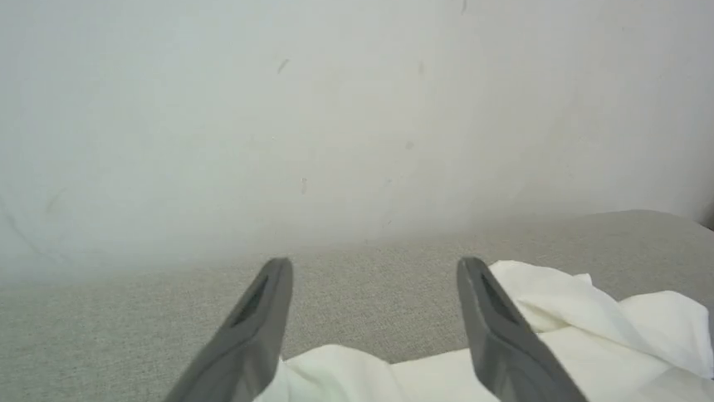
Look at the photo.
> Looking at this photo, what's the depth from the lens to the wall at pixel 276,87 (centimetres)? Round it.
37
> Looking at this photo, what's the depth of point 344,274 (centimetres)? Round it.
33
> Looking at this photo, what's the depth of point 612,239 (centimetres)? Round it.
45
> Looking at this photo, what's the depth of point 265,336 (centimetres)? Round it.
8
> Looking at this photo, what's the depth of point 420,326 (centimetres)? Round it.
29
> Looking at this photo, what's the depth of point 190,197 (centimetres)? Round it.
40
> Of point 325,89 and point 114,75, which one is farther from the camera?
point 325,89
